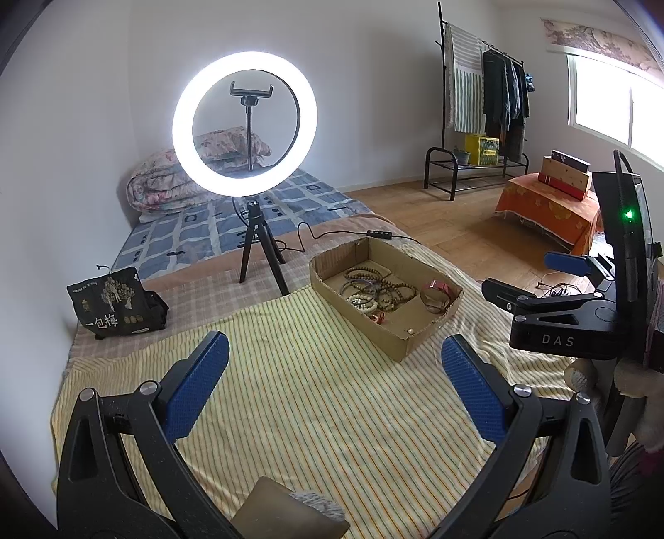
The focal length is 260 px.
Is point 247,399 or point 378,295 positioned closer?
point 247,399

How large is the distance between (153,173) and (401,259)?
3.651 ft

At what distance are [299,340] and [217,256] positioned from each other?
39.1cm

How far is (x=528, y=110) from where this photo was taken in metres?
1.579

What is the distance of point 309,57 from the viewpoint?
133.7 cm

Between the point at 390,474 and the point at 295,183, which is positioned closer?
the point at 390,474

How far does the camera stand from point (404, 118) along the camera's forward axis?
188.4 centimetres

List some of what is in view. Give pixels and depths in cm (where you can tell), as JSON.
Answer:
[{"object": "striped blanket", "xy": [316, 398], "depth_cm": 32.6}, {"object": "red watch band", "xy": [436, 292]}, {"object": "tripod", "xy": [270, 250], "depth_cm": 50.2}, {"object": "black printed bag", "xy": [112, 307]}, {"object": "shallow cardboard box", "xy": [432, 328], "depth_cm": 36.1}]

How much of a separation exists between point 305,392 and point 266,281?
0.962 feet

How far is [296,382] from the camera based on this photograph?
34.9cm

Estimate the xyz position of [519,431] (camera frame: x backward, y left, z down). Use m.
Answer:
(-0.044, -0.051, 0.047)

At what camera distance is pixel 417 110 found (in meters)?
1.883

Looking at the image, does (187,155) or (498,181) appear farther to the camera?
(498,181)

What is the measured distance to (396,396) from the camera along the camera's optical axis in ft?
1.046

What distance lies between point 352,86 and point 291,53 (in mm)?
524

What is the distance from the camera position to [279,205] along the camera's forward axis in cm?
100.4

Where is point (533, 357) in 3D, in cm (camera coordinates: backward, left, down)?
(-32.1, -35.1, 16.7)

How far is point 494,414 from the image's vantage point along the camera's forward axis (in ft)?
0.198
